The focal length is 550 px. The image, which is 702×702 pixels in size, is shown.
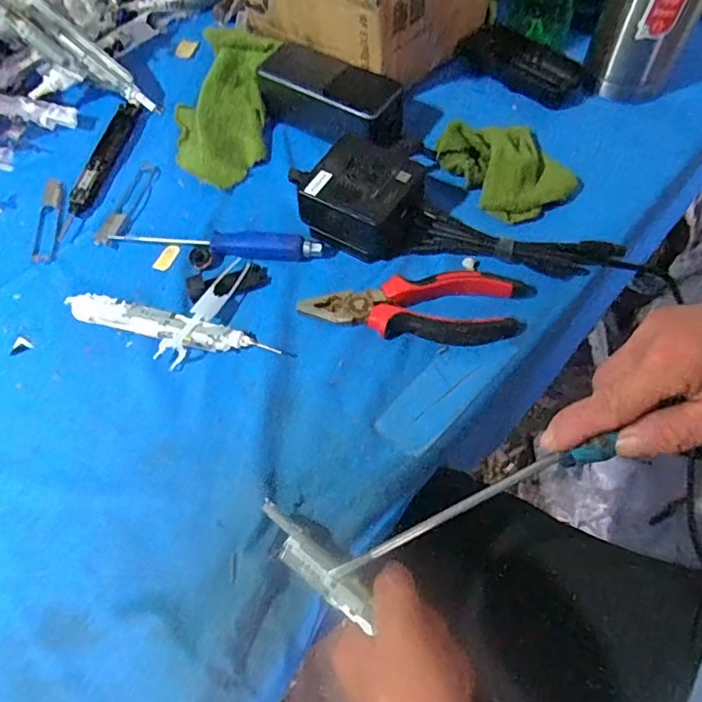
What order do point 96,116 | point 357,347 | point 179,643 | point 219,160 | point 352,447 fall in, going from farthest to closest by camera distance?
point 96,116 → point 219,160 → point 357,347 → point 352,447 → point 179,643

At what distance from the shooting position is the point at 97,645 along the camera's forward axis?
31.4cm

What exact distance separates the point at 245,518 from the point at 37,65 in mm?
504

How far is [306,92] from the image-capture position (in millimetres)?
471

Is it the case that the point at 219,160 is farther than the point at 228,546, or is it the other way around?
the point at 219,160

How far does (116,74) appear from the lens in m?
0.52

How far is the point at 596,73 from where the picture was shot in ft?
1.67

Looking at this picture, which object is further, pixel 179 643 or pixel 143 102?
pixel 143 102

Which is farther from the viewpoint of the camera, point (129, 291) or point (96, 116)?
point (96, 116)

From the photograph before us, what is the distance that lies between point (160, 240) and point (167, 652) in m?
0.30

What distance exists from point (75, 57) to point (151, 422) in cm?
36.9

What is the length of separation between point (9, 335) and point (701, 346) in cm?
46.0

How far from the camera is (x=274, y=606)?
0.32 meters

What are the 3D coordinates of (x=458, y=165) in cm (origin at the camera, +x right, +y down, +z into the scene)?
(9.1, -15.7, 46.1)

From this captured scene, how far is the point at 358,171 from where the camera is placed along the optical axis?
42.1 centimetres

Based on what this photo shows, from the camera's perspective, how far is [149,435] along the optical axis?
0.38 metres

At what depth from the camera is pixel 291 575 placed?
319 millimetres

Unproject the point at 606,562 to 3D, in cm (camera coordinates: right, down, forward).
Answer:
(22.2, 18.4, 47.3)

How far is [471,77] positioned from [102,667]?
0.56 m

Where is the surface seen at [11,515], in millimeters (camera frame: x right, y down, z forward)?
(-223, 108, 358)

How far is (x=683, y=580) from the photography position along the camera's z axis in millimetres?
451

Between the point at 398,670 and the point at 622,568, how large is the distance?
0.950 feet

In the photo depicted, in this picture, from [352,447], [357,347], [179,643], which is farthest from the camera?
[357,347]
